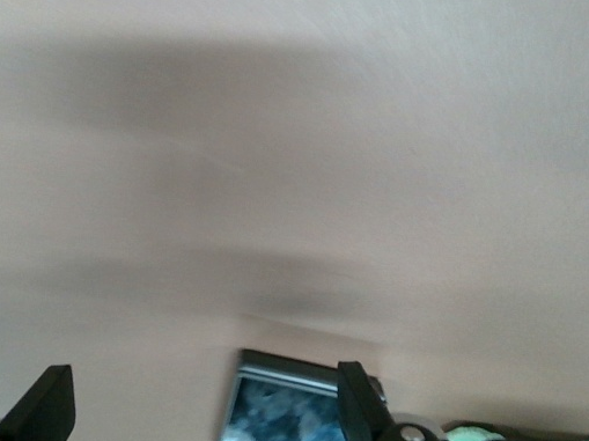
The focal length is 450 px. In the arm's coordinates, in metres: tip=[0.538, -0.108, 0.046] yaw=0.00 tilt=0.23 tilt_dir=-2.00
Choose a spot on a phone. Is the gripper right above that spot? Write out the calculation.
Phone: pixel (295, 432)
Going straight down, the gripper lands at: (221, 299)
Error right in the image ≈ 0.036 m
Error up in the image ≈ -0.071 m
Image right, in the arm's axes = (cos(yaw), sin(yaw)) = (cos(0.00), sin(0.00)) = (1.000, 0.000)
Image up, in the arm's axes = (-sin(yaw), cos(yaw)) = (0.000, 1.000)
Move = error right × image right + error up × image up = 0.036 × (1.000, 0.000) + (-0.071) × (0.000, 1.000) = (0.036, -0.071) m
Goal = tip + move = (0.538, -0.108) + (0.036, -0.071) = (0.574, -0.179) m
Length of the move = √(0.036² + (-0.071)²) = 0.080 m
Lined up (within 0.02 m)? 0.080 ≥ 0.02, so no
